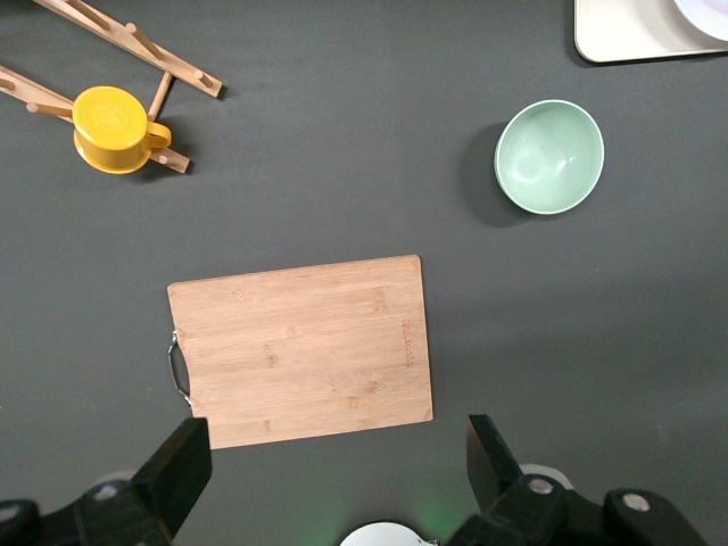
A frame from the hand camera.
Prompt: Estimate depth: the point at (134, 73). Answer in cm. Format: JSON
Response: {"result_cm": 52.8}

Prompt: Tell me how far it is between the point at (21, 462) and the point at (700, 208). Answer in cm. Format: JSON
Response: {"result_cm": 101.0}

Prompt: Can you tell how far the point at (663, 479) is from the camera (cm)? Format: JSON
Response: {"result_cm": 68.6}

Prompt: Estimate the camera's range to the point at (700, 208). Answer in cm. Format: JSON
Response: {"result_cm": 60.5}

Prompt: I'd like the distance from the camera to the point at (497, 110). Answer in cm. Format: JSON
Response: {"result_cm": 56.4}

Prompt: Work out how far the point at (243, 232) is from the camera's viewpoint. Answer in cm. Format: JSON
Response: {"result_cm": 57.2}

